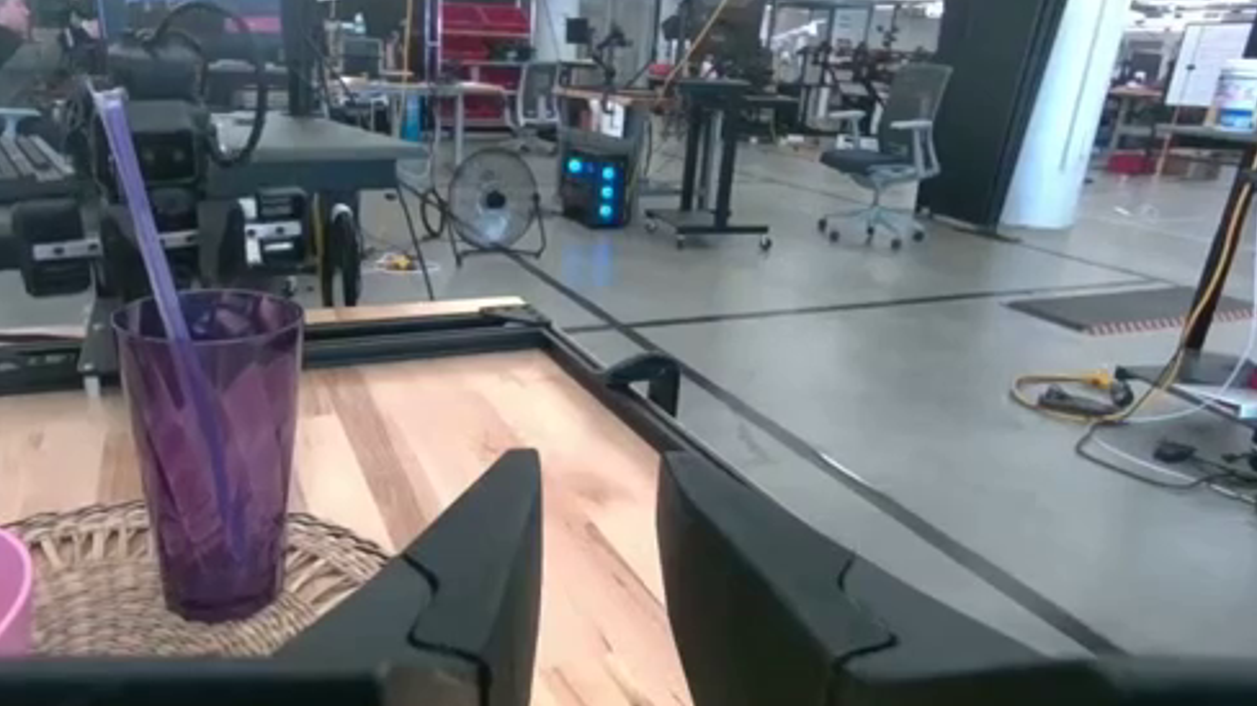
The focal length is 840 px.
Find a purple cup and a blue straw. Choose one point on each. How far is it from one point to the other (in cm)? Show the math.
Purple cup: at (220, 526), depth ≈ 40.0 cm
Blue straw: at (215, 454), depth ≈ 38.4 cm
Difference across the image ≈ 3.7 cm
Depth difference = 40.0 - 38.4 = 1.6 cm
Straight-line distance = √(difference across the image² + depth difference²) = √(3.7² + 1.6²) = 4.0 cm
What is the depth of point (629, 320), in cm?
372.7
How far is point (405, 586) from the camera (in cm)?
6.9
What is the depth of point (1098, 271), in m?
4.805
